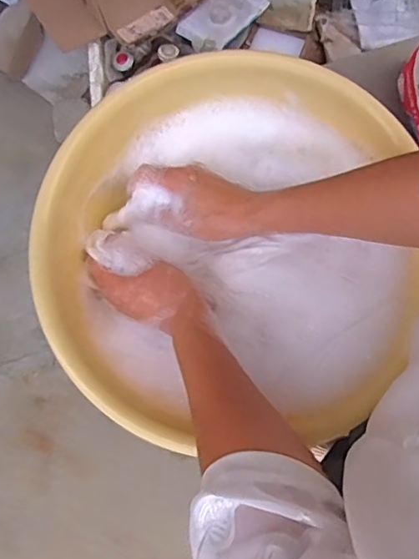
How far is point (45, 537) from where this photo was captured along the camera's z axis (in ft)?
4.694

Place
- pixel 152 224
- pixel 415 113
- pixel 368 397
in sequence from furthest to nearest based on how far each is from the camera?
pixel 415 113 → pixel 152 224 → pixel 368 397

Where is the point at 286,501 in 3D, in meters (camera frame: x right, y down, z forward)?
(0.050, 0.141, 0.366)

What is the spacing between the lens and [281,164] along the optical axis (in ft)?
1.859

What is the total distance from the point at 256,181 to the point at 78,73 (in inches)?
49.60

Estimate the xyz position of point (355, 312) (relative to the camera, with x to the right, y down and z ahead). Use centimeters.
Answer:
(13.5, 3.0, 51.6)

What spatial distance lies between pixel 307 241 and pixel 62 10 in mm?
1062

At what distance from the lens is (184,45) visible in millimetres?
1312

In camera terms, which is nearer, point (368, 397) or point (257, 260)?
point (368, 397)

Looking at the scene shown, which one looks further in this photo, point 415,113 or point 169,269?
point 415,113

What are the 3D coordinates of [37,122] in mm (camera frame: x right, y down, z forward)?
(-492, -453, 1616)

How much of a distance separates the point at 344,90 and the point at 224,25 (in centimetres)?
82.5

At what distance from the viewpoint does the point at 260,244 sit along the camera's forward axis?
56.3 cm

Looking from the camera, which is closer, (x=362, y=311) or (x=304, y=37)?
(x=362, y=311)

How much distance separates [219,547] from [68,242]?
1.084 feet

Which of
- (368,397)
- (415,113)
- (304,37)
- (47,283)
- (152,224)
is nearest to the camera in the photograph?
(368,397)

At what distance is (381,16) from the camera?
1597 millimetres

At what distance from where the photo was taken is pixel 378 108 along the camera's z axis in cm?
53.6

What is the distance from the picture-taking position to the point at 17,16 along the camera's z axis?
1.496m

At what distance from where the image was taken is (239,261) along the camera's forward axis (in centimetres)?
57.2

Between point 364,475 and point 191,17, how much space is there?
114.9 centimetres

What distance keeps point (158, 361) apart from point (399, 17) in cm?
148.0

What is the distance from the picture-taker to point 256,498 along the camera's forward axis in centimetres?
36.4
